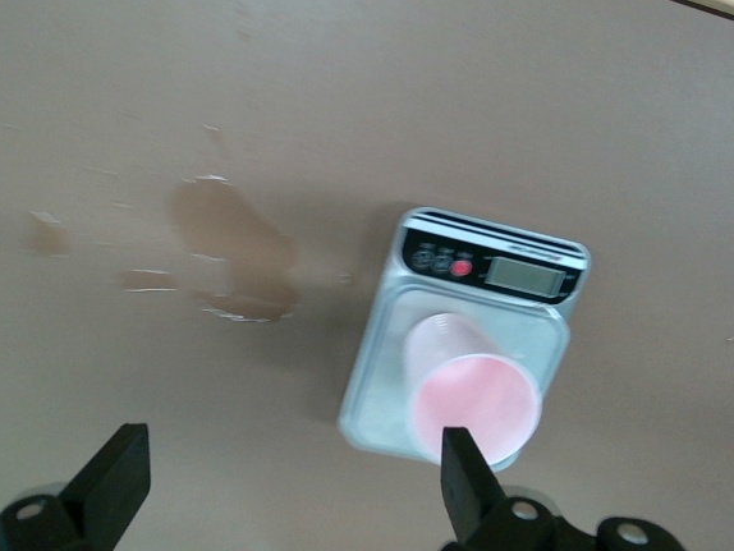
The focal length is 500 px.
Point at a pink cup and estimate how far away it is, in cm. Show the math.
Position in the image: (494, 404)
Endpoints: (408, 389), (538, 389)
Apparent span = 538 - 408 = 130 px
Physical span ~ 7.5 cm
Depth = focal length * physical span / apparent span = 500 * 7.5 / 130 = 28.8 cm
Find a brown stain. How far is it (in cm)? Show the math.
Position in the image: (50, 238)
Endpoints: (48, 215), (48, 256)
Apparent span = 256 - 215 = 41 px
Physical span ~ 3.2 cm
Depth = focal length * physical span / apparent span = 500 * 3.2 / 41 = 39.0 cm
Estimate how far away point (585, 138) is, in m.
0.358
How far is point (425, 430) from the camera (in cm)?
29.4
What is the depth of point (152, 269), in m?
0.383
